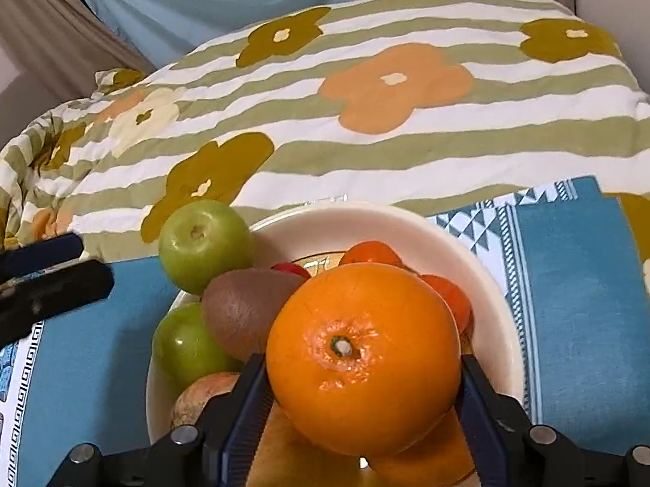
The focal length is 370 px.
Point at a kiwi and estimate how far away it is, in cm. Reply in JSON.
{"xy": [241, 302], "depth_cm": 15.3}
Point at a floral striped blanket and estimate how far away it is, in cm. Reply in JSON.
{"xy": [421, 99], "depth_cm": 57.9}
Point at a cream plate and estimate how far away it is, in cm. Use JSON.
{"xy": [328, 226], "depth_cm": 21.6}
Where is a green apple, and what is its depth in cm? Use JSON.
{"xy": [204, 240], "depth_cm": 16.8}
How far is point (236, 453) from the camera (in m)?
0.07
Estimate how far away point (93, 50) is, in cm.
106.6
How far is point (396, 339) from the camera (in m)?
0.09
